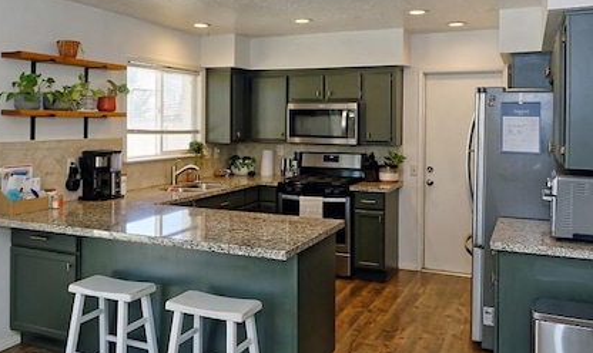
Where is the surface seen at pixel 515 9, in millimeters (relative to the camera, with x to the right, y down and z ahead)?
(1648, -1268, 4649)

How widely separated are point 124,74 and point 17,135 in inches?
48.5

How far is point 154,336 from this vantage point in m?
3.25

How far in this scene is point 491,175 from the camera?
3.89 metres

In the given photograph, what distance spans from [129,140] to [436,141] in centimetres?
301

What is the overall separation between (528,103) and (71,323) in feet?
9.80

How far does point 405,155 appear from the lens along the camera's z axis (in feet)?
20.0

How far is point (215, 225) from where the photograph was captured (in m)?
3.36

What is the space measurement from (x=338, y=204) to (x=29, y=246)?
9.37 ft

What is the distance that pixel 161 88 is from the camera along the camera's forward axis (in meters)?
5.50

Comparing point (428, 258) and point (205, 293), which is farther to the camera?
point (428, 258)

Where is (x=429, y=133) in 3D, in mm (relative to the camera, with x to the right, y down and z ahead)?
(1326, -436, 6088)

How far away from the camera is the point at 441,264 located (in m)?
6.11

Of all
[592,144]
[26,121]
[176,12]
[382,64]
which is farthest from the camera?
[382,64]

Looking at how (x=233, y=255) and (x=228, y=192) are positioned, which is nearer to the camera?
(x=233, y=255)

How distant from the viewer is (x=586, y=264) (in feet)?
9.45

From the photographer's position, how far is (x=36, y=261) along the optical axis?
3.71 m

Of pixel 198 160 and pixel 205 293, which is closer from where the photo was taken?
pixel 205 293

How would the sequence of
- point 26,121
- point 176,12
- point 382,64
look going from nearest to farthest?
1. point 26,121
2. point 176,12
3. point 382,64

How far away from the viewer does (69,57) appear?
13.2ft

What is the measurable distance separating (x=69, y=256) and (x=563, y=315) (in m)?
2.70

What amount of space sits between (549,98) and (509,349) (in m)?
1.55

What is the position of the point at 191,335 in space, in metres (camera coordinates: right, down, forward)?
(-0.54, 0.82, 3.03)
